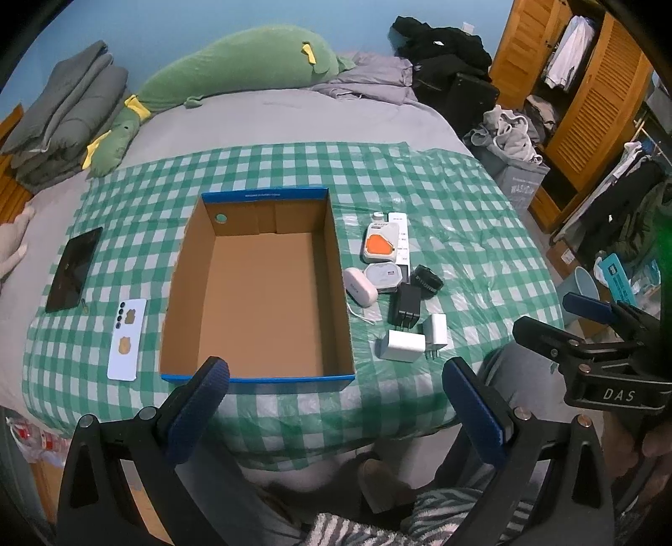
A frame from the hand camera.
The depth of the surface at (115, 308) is 37.2cm.
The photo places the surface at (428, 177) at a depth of 63.3cm.
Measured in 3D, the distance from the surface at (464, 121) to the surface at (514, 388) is 112.1cm.
